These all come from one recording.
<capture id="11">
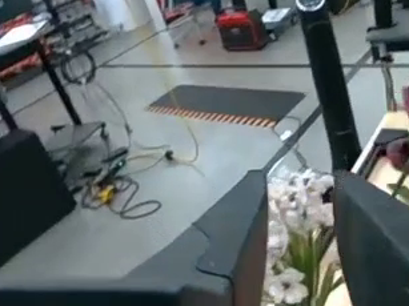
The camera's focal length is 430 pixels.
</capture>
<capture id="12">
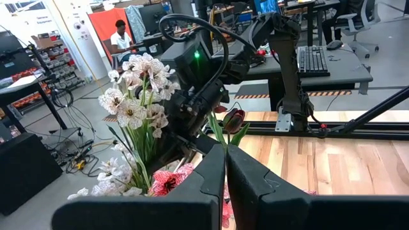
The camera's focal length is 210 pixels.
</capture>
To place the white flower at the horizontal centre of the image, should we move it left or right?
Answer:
Right
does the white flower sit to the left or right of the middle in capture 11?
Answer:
Right
